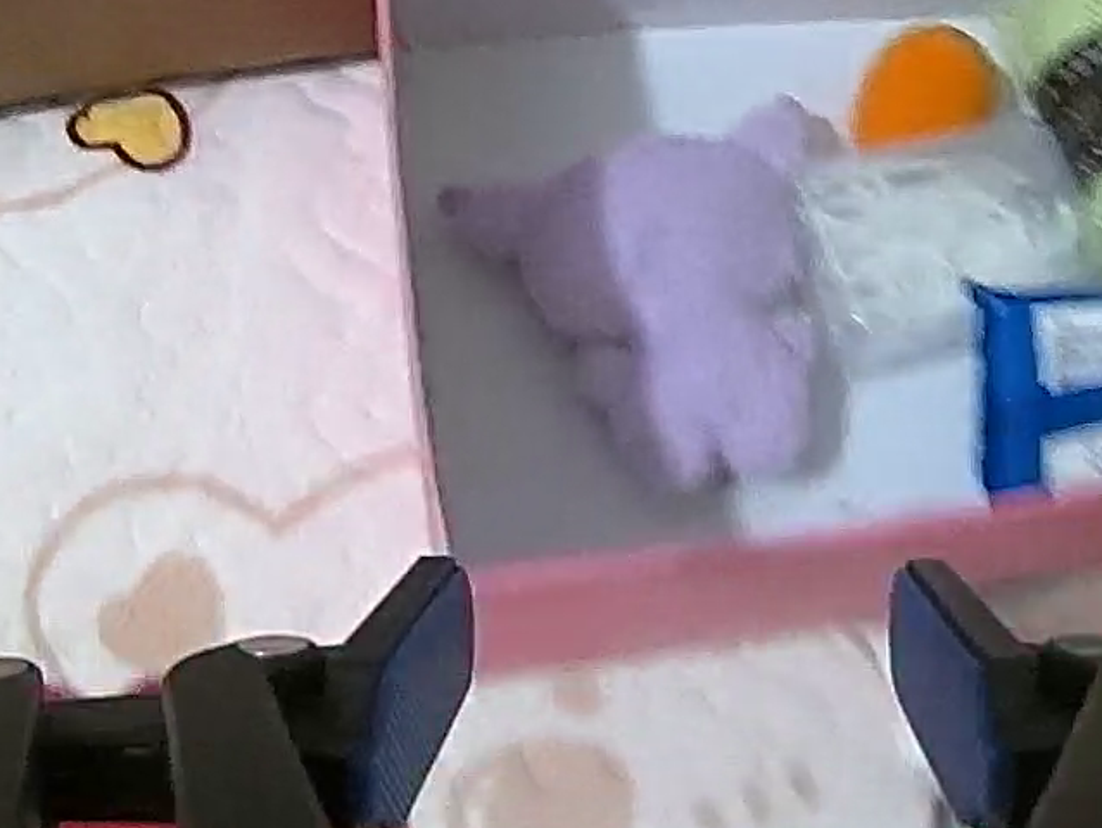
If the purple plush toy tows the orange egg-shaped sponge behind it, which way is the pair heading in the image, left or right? left
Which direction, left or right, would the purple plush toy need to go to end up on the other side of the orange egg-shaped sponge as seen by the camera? right
